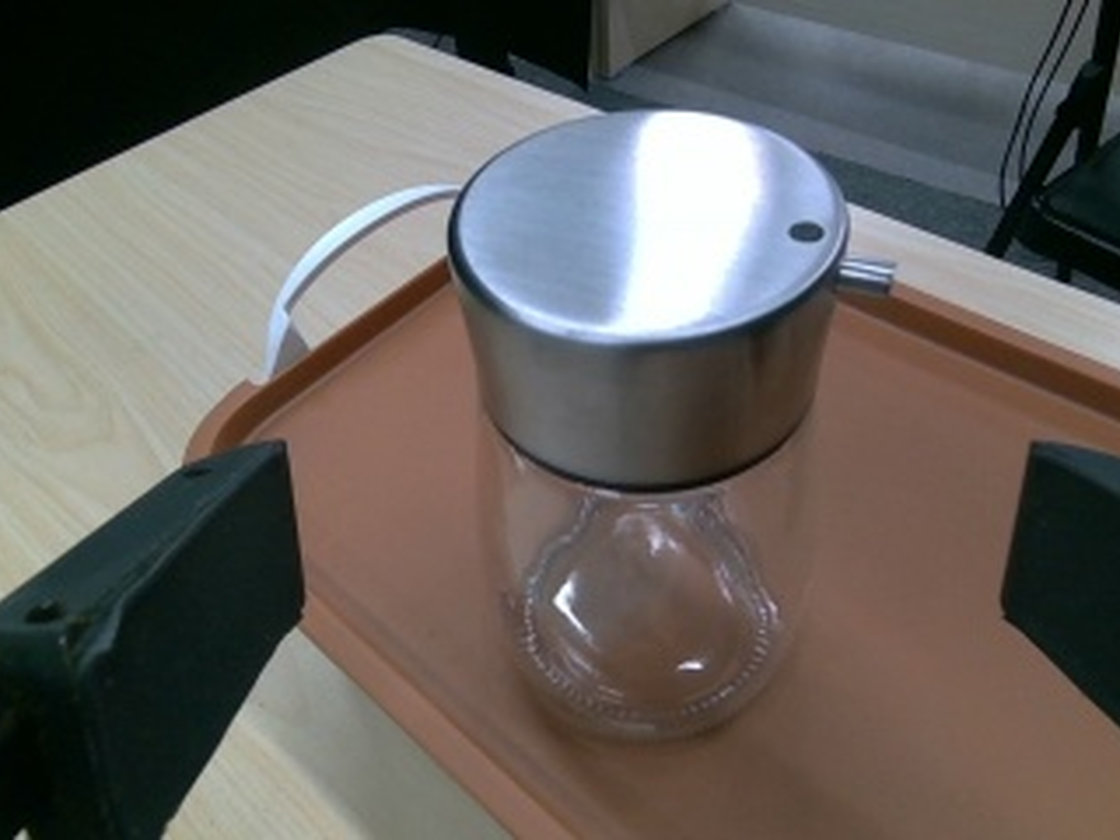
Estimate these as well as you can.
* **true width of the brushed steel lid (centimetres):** 4.3
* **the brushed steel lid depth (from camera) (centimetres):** 9.5
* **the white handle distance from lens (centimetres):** 21.4
